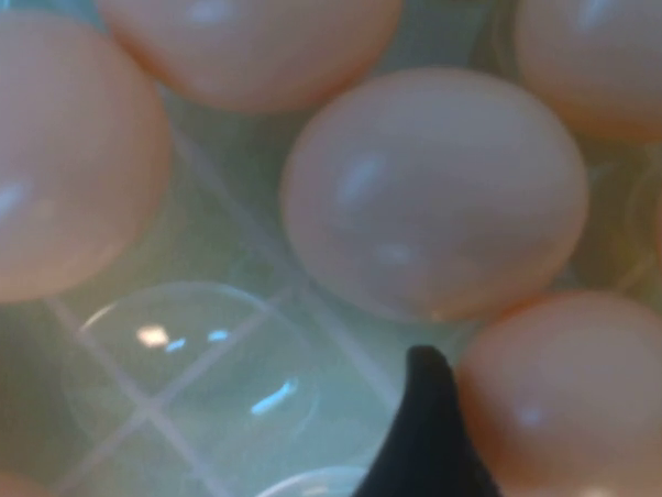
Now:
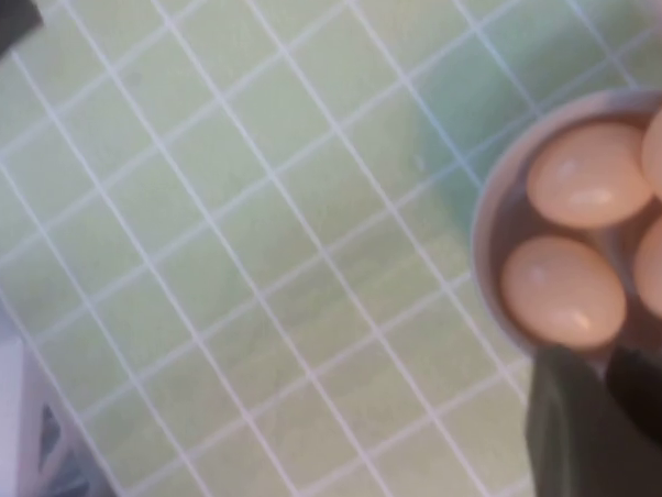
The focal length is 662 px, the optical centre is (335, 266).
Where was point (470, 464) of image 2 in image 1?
out of view
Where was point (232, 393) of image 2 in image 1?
out of view
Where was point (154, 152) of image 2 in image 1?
out of view
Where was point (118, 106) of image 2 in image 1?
out of view
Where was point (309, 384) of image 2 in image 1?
out of view
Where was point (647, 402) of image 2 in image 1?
on the gripper
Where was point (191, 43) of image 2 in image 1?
out of view
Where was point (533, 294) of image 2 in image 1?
out of view
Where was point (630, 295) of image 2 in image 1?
out of view
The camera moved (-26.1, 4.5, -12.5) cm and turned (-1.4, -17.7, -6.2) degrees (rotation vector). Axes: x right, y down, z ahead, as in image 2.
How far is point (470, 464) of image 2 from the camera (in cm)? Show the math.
Same point in image 1: out of view, so can't triangulate
Depth ≈ 31.8 cm
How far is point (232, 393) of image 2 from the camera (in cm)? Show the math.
Same point in image 1: out of view, so can't triangulate
Depth ≈ 34.1 cm
